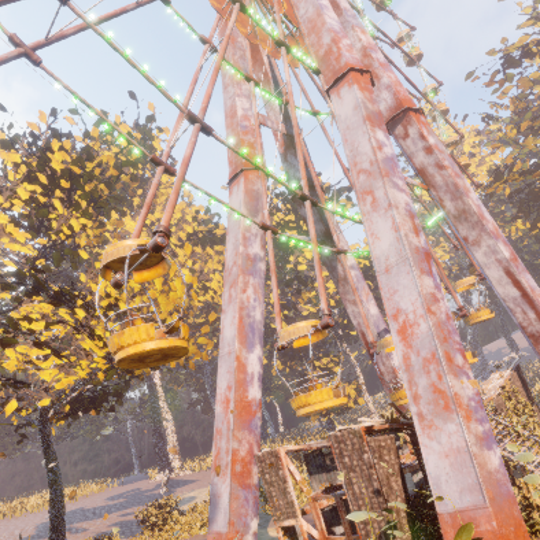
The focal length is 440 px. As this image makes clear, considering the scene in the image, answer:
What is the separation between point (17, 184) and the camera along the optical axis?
766 inches

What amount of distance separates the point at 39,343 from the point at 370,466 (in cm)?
1126

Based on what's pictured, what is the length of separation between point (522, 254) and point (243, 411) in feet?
158

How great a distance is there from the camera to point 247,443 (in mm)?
14037

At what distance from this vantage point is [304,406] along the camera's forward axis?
39.5 ft

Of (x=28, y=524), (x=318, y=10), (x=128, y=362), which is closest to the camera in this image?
(x=128, y=362)

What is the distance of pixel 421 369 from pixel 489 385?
10662 mm

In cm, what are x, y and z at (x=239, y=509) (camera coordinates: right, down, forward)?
(-96, 752, 1296)

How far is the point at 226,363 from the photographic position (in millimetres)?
15653

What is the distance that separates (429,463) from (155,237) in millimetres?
7609

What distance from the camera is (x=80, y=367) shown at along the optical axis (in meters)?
17.3

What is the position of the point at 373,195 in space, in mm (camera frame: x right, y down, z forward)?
(3016, -2087, 12971)

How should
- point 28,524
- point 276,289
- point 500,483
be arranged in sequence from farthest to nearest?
point 28,524
point 276,289
point 500,483

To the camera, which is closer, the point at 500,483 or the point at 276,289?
the point at 500,483

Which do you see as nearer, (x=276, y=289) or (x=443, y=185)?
(x=276, y=289)

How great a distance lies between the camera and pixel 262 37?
22.8 m

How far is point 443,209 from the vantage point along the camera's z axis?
19.2m

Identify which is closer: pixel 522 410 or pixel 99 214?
pixel 522 410

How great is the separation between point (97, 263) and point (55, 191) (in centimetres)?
495

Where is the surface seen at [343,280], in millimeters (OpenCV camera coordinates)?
(3856, 641, 22879)

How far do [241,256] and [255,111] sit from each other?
6.36m

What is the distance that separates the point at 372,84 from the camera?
16.7 meters

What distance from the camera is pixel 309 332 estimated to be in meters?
12.7
